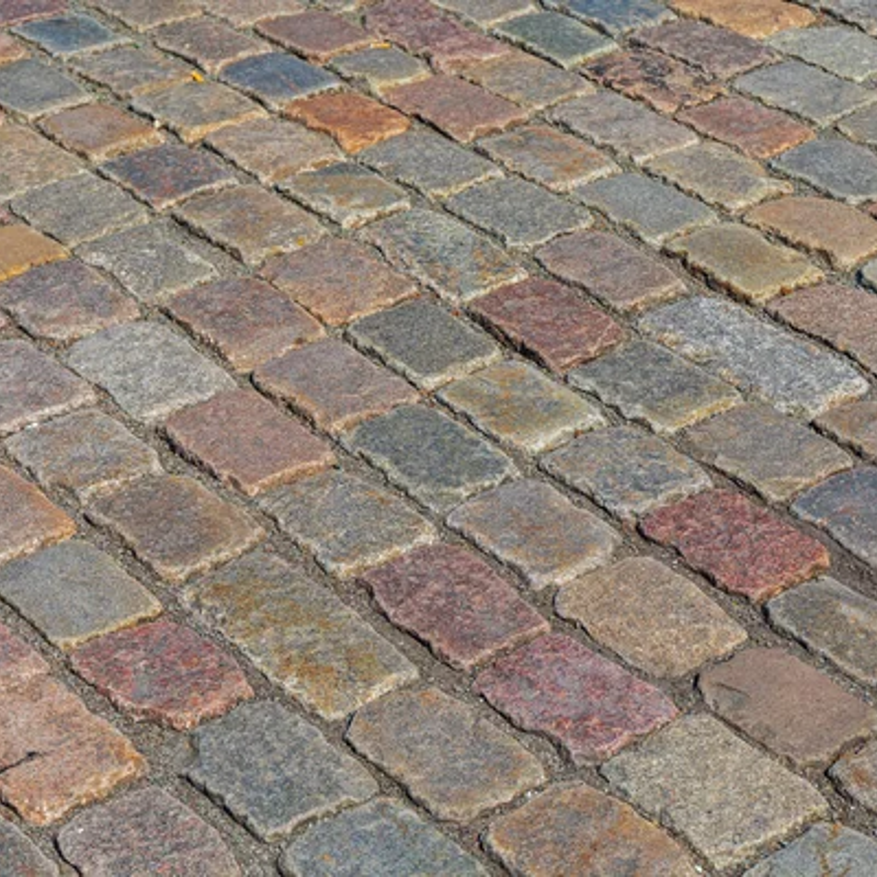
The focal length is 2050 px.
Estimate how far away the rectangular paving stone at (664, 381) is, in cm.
374.3
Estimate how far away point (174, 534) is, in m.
3.38
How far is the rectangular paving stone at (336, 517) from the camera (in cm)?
339.5
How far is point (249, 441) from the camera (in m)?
3.57
